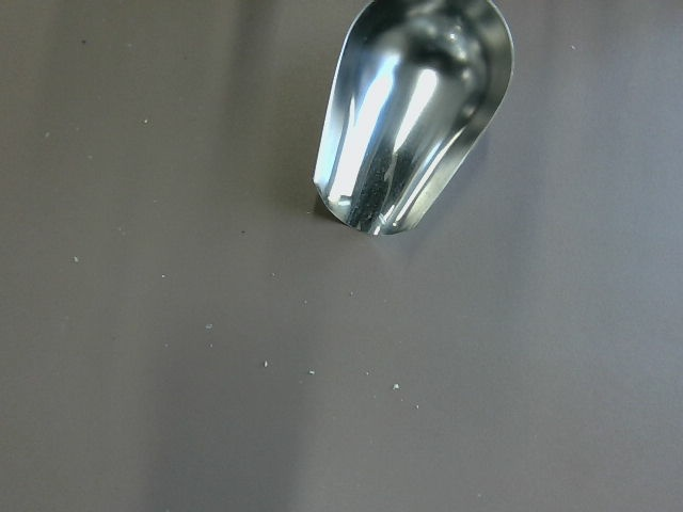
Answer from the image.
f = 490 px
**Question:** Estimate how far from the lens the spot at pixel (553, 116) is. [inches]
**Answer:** 12.3 in, roughly.

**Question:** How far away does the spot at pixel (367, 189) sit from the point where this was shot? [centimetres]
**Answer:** Somewhere near 29.6 cm.

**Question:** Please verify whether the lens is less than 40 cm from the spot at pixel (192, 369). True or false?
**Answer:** True.

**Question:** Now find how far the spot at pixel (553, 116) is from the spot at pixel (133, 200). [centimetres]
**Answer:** They're about 27.1 cm apart.

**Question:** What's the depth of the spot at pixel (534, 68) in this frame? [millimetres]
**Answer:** Somewhere near 315 mm.

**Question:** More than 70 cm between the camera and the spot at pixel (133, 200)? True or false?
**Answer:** False.

